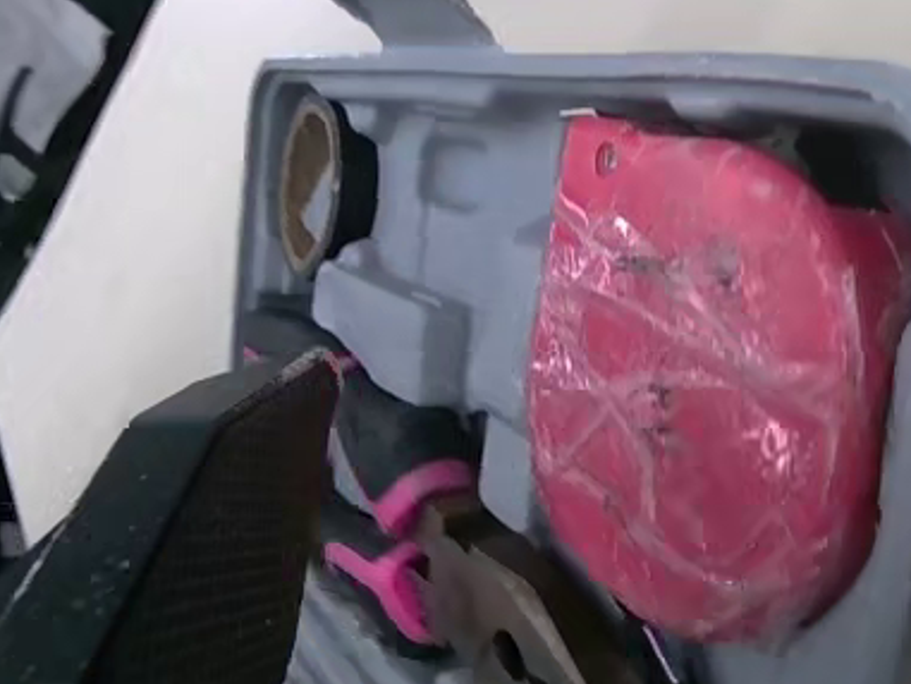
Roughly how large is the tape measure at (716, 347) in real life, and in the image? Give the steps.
Real span: about 5.3 cm
Endpoints: (672, 632), (748, 143)
Apparent span = sqrt((748 - 672)^2 + (632 - 143)^2) = 495 px
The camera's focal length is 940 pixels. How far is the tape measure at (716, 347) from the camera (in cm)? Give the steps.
Distance = focal length * real span / apparent span = 940 * 5.3 / 495 = 10.1 cm
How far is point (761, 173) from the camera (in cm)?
8.7
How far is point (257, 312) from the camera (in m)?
0.21
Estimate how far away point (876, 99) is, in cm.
8.0
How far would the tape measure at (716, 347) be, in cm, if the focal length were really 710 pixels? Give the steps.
Distance = focal length * real span / apparent span = 710 * 5.3 / 495 = 7.6 cm
